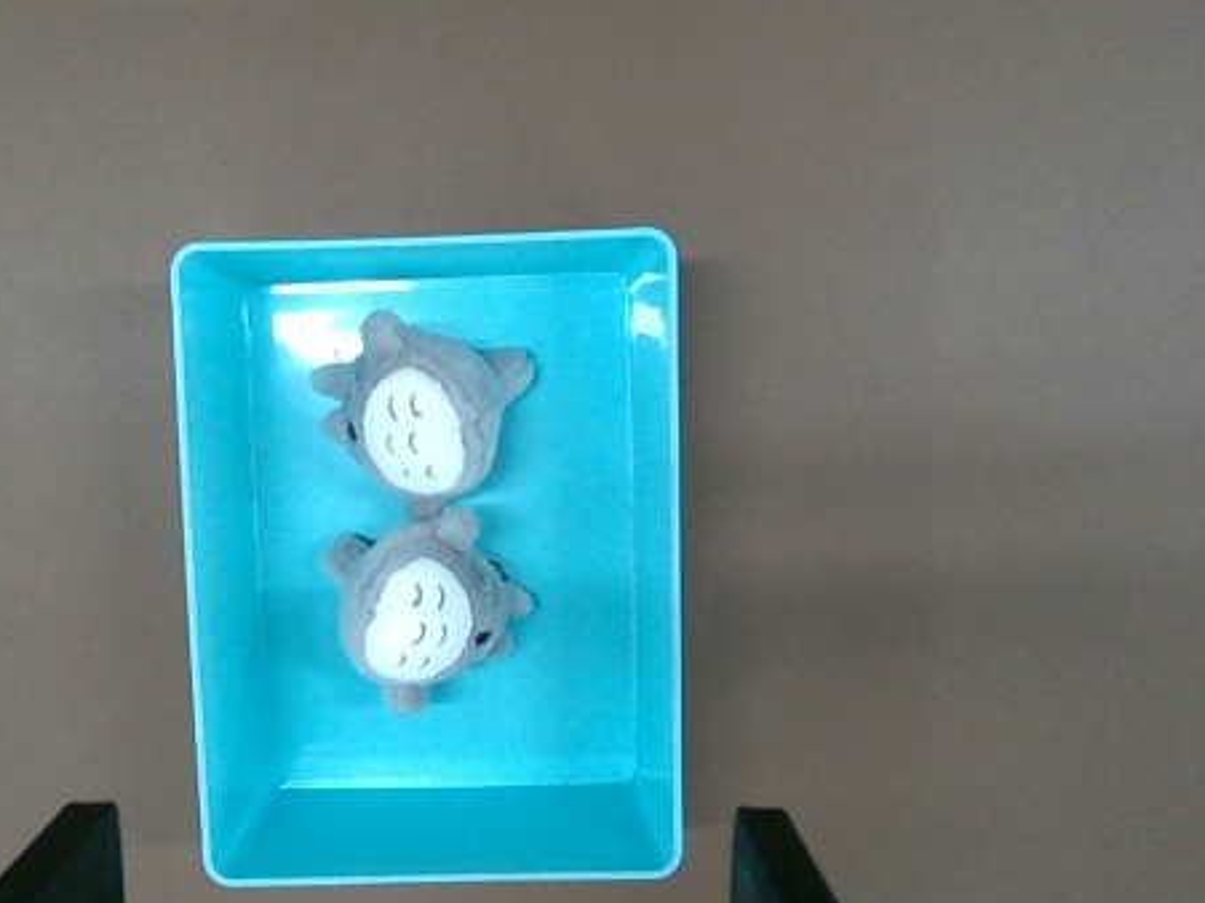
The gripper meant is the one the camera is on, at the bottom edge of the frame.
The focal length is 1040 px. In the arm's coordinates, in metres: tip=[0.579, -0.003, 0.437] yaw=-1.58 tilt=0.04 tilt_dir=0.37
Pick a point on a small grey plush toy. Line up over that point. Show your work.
Small grey plush toy: pixel (426, 605)
Going straight down, the gripper lands at: (487, 543)
Offset right in the image ≈ -0.031 m
Offset up in the image ≈ -0.023 m
Image right, in the arm's axes = (cos(yaw), sin(yaw)) = (cos(-1.58), sin(-1.58)) = (-0.009, -1.000)
Image up, in the arm's axes = (-sin(yaw), cos(yaw)) = (1.000, -0.009)
Move = offset right * image right + offset up * image up = -0.031 * (-0.009, -1.000) + (-0.023) * (1.000, -0.009) = (-0.023, 0.031) m
New position = tip + move = (0.579, -0.003) + (-0.023, 0.031) = (0.556, 0.028) m
Length of the move = sqrt((-0.023)^2 + 0.031^2) = 0.039 m
Lined up before moving (within 0.02 m)? 0.039 >= 0.02, so no
